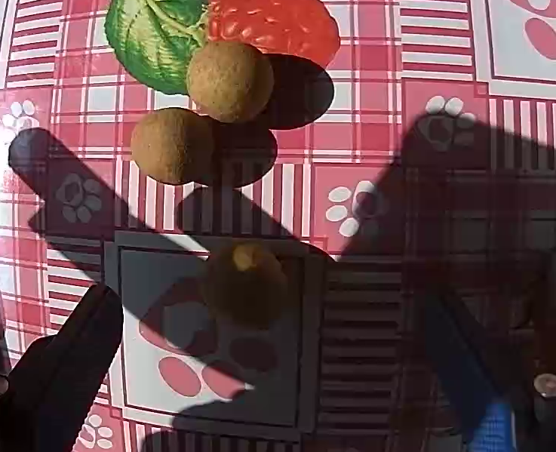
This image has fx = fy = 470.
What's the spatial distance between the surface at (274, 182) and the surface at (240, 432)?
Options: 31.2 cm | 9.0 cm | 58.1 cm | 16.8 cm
9.0 cm
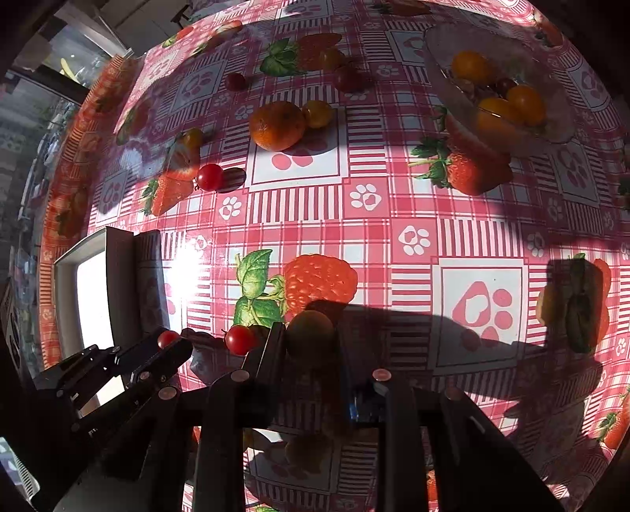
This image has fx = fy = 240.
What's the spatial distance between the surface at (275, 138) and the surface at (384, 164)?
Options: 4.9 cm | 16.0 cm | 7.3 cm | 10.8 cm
7.3 cm
